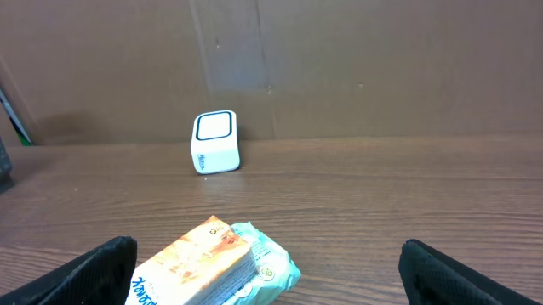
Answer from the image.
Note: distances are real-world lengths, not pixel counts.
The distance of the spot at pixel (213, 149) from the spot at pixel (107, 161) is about 320 mm.
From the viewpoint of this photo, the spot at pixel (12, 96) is 811 mm away.
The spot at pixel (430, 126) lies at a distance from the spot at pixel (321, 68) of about 250 mm.
